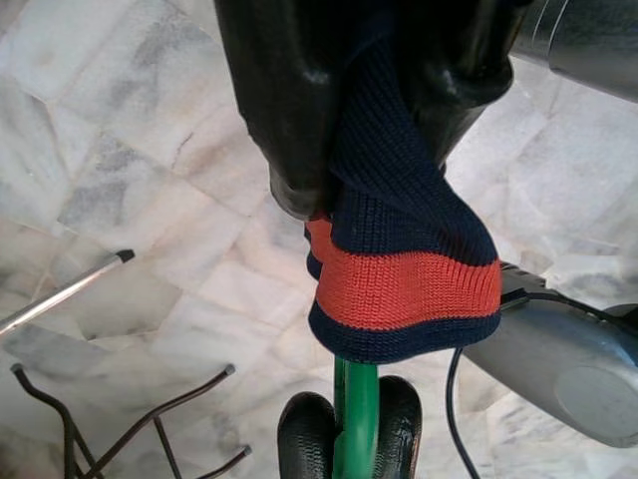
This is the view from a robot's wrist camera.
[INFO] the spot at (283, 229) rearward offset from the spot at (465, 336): 88.9 cm
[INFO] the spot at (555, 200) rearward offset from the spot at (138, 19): 25.3 cm
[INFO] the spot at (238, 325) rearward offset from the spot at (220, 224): 16.7 cm
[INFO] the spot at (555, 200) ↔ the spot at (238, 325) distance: 89.3 cm
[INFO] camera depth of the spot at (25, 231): 92.6 cm
